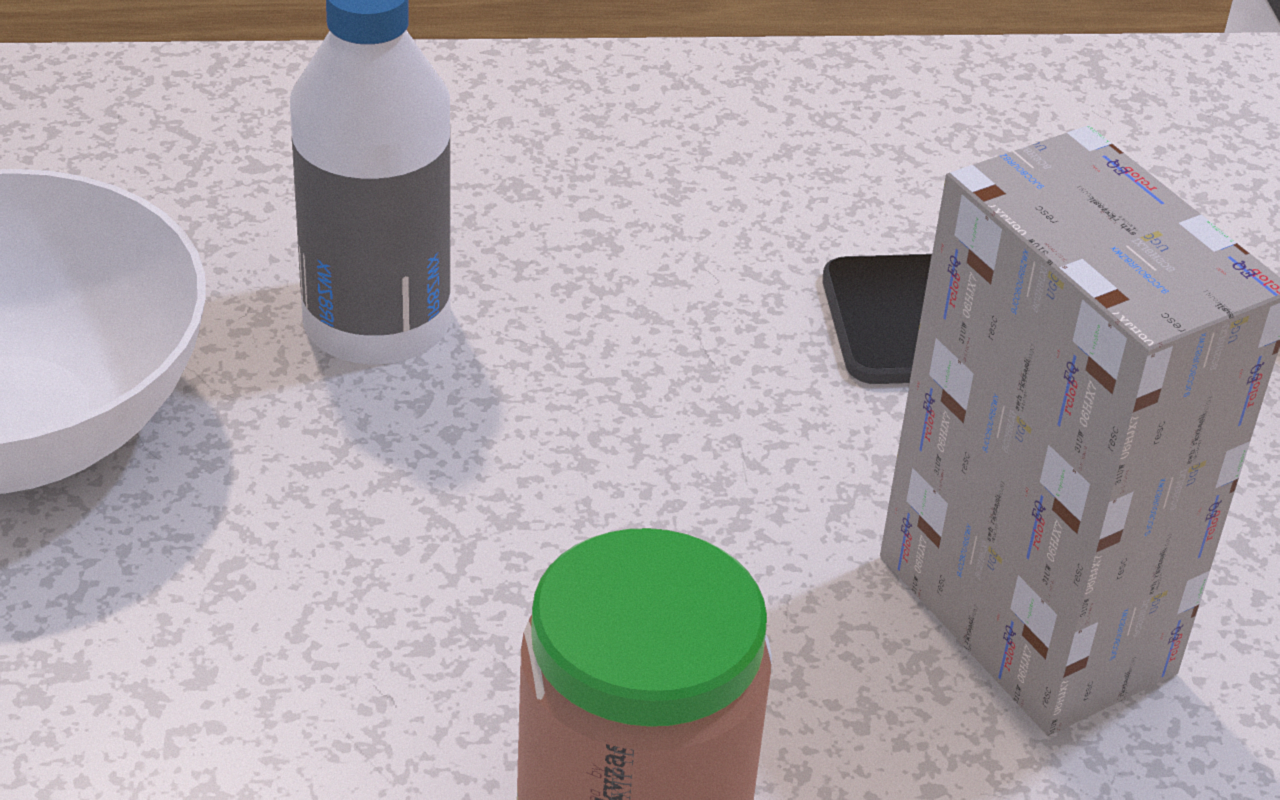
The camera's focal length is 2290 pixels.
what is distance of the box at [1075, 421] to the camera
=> It's about 71.5 centimetres away.
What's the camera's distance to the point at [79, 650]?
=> It's about 79.4 centimetres away.
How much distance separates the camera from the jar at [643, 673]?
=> Close to 64.6 centimetres.
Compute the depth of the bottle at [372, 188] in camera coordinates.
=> I'd estimate 85.8 centimetres.
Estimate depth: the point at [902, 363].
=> About 92.0 centimetres from the camera.
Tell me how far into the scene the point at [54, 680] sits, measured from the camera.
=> The depth is 78.4 centimetres.
